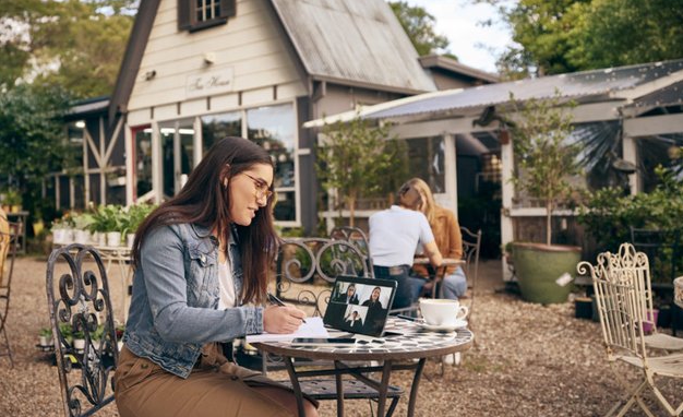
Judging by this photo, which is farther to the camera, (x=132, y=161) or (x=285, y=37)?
(x=132, y=161)

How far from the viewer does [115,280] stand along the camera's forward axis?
12045 millimetres

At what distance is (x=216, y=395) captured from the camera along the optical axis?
92.1 inches

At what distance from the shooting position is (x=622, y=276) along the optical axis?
3916mm

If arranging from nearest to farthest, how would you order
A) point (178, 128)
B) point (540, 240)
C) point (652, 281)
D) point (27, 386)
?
point (27, 386) → point (652, 281) → point (540, 240) → point (178, 128)

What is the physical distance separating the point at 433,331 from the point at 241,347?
281 cm

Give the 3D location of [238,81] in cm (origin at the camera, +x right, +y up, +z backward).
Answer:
(-192, 237, -1360)

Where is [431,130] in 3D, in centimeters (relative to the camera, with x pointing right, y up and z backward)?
(140, 121, -1133)

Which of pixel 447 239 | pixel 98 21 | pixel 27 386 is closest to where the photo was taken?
pixel 27 386

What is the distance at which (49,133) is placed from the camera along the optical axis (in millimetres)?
17041

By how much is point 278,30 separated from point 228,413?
1117 cm

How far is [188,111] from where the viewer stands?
1465 cm

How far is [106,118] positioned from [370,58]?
22.7ft

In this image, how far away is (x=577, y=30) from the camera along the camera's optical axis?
17320 millimetres

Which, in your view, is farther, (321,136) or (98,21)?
(98,21)

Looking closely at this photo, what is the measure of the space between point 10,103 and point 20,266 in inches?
192

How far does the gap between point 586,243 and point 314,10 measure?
696cm

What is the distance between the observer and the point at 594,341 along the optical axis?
22.5 ft

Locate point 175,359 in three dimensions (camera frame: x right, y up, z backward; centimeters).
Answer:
(-55, -50, -239)

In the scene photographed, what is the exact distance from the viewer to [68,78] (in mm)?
26187

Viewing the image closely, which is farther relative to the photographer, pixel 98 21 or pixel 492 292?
pixel 98 21

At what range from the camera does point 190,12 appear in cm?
1447

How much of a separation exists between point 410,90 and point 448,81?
220cm
